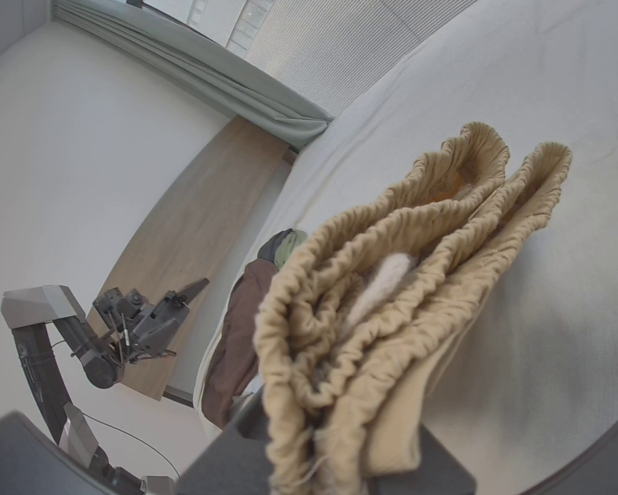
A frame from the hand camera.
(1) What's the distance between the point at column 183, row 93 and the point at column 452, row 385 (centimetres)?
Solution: 171.3
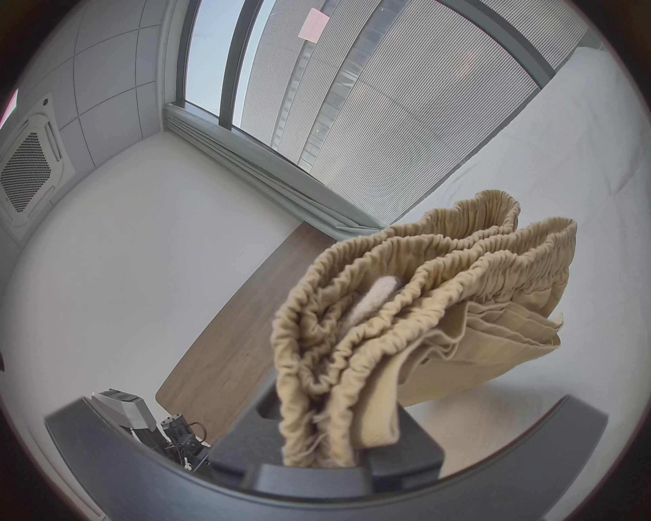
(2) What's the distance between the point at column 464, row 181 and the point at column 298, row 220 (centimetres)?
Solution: 109.4
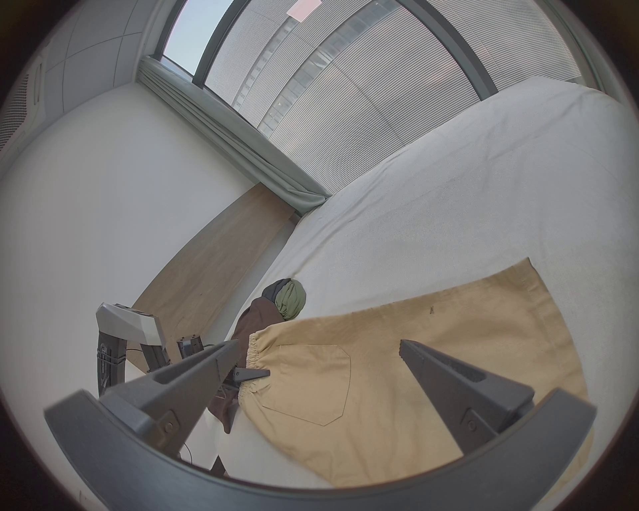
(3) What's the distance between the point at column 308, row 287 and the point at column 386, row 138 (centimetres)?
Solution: 105.5
